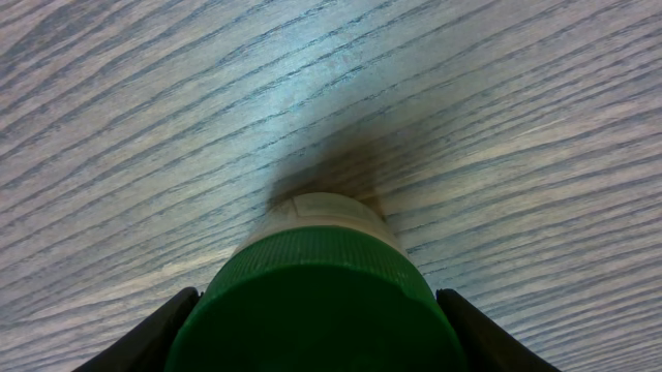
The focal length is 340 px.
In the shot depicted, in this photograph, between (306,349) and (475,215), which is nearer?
(306,349)

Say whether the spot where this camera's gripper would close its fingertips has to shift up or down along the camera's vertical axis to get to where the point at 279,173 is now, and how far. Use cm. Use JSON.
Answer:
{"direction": "up", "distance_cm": 4.0}

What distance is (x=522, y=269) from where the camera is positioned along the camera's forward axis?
0.15 m

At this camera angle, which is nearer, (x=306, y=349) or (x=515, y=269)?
(x=306, y=349)

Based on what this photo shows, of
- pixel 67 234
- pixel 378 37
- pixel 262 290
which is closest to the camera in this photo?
pixel 262 290

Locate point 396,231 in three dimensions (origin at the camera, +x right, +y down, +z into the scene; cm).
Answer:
(3.1, 2.1, 15.0)

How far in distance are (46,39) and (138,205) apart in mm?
79

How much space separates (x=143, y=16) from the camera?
137mm

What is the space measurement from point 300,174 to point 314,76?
1.62 inches

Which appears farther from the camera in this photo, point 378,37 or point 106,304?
point 106,304

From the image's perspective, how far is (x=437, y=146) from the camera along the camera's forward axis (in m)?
0.14

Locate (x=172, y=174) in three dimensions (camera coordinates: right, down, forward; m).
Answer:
(-0.070, -0.005, 0.150)

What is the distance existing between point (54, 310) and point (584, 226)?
255 mm

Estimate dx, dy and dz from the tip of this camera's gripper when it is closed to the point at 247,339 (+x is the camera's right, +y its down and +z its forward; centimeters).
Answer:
(-1.6, -0.4, -2.9)

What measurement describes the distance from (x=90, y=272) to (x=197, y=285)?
53 mm

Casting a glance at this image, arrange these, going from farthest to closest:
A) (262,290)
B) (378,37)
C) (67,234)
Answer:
1. (67,234)
2. (378,37)
3. (262,290)

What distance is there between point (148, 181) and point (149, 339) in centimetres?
10.2

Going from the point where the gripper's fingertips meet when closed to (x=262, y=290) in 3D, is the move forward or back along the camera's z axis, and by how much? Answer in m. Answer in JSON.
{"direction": "back", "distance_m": 0.029}

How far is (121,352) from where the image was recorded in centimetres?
6.1

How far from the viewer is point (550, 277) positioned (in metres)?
0.15

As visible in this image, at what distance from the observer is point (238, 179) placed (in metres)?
0.15

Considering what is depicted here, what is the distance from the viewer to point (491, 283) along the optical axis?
0.498 feet

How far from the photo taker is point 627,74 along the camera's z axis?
0.13 metres

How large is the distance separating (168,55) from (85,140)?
5.5 cm

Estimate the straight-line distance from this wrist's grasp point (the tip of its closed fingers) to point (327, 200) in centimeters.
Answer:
4.8

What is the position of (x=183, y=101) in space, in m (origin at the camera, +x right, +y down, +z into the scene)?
(-0.062, -0.035, 0.143)

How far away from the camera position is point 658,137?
0.14m
